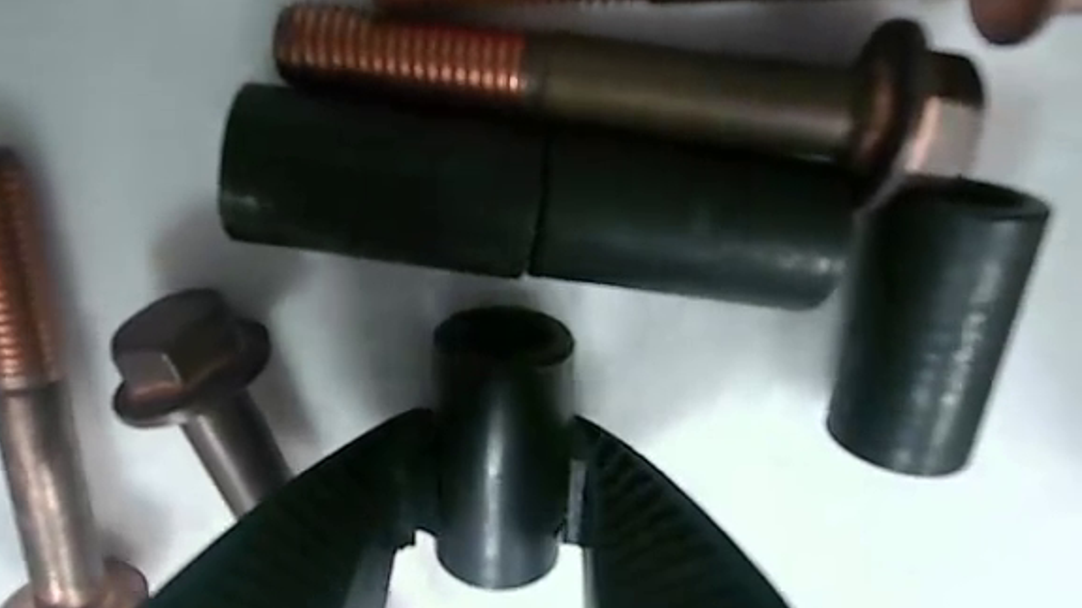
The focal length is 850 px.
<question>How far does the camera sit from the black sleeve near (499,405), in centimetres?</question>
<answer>10.5 cm</answer>
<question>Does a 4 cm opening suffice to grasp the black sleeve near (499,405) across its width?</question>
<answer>Yep</answer>
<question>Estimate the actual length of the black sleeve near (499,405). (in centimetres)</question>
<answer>3.8 cm</answer>
